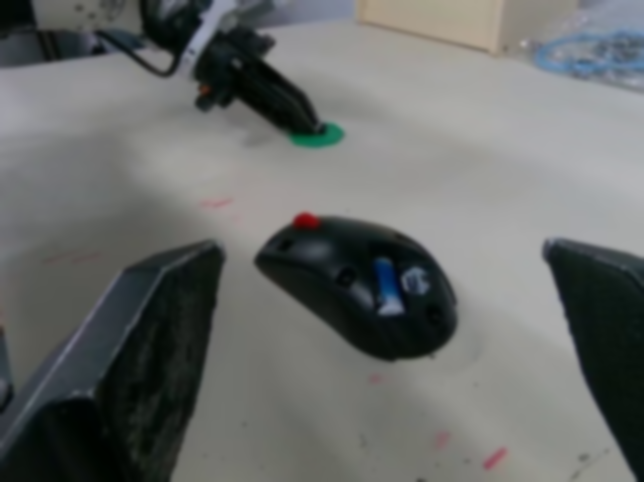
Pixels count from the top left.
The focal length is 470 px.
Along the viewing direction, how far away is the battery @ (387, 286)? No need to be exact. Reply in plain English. Judging by eye, the battery @ (387, 286) is 0.21 m from the camera.
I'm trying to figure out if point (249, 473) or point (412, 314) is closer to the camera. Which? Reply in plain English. Between point (249, 473) and point (412, 314), the one more in the foreground is point (249, 473).
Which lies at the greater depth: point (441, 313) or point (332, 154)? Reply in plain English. Of the pair point (441, 313) and point (332, 154), the one farther out is point (332, 154).
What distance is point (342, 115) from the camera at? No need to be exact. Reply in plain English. Looking through the camera, point (342, 115) is about 0.44 m away.
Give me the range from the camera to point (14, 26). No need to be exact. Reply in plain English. Measured from the camera, point (14, 26) is 0.32 m away.
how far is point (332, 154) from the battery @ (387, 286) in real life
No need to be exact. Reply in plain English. The Euclidean distance from the battery @ (387, 286) to point (332, 154) measures 0.18 m.
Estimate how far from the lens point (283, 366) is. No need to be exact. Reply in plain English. The scene depth at point (283, 366) is 0.20 m.
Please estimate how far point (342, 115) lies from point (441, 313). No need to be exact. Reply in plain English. The Euclidean distance from point (342, 115) to point (441, 313) measures 0.27 m.
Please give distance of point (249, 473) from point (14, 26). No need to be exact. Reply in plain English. Between point (249, 473) and point (14, 26), the distance is 0.33 m.
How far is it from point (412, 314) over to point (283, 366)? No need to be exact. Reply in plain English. The direct distance between point (412, 314) and point (283, 366) works out to 0.06 m.
